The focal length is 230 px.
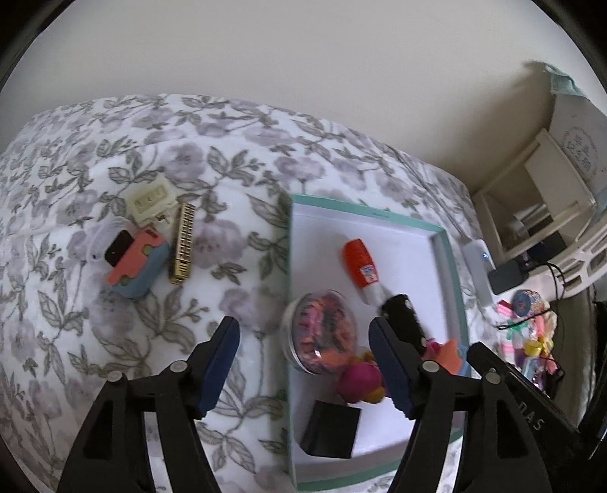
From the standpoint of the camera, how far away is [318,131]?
1.147ft

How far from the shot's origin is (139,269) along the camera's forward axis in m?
0.176

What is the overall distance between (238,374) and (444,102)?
1.767 feet

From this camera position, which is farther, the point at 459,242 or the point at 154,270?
the point at 459,242

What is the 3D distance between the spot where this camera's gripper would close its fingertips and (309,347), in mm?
41

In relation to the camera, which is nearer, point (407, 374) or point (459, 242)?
point (407, 374)

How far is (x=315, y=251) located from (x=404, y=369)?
187 millimetres

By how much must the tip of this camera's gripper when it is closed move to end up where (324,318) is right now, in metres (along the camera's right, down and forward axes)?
(0.018, 0.011, 0.049)

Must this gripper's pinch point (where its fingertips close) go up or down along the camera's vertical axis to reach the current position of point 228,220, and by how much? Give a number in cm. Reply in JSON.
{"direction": "up", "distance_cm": 7.9}

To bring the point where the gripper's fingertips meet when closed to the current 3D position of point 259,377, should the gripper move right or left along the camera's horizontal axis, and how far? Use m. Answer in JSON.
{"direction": "left", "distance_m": 0.038}

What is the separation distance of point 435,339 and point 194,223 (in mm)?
318

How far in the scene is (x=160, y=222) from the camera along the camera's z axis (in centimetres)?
20.7

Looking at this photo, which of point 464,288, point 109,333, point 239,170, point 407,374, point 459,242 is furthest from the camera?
point 459,242

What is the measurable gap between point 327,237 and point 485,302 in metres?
0.295

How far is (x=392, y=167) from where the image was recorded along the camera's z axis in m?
0.367

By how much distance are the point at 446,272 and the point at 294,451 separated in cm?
29.4

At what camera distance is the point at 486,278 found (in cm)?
29.6

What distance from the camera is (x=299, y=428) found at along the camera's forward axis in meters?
0.174

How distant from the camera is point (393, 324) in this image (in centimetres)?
22.7

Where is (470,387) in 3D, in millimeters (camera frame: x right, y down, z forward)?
(64, 48, 62)

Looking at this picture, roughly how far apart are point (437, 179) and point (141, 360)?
0.564 metres

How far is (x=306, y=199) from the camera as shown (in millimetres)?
248

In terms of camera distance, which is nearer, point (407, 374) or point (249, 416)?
point (407, 374)

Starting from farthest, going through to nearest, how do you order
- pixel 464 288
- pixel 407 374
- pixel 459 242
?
pixel 459 242
pixel 464 288
pixel 407 374

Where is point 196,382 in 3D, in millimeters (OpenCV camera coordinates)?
(-36, 42, 66)

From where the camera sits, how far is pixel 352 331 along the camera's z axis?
7.74 inches

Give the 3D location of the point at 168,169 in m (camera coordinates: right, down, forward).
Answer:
(-0.171, -0.117, 0.246)
